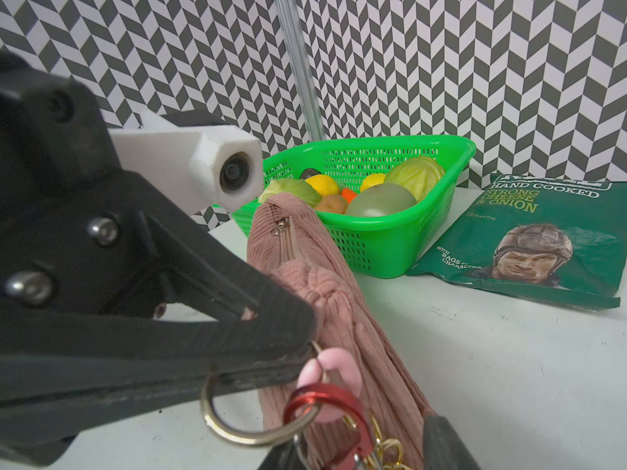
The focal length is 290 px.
Seen in the photo, is the red clasp positioned left or right of the dark green crisp packet?
left
Tell me if the dark green crisp packet is up or down from the red clasp in this photo.
up
Left or right: which way does the pink ribbed bag @ [283, 249] travel to reach the dark green crisp packet in this shot?
right
For reaching the pink ribbed bag @ [283, 249], does the red clasp go up or down in the picture?
up
Moving forward 5.9 cm, would the gripper's fingertips go farther than the pink ribbed bag @ [283, 249]?
no
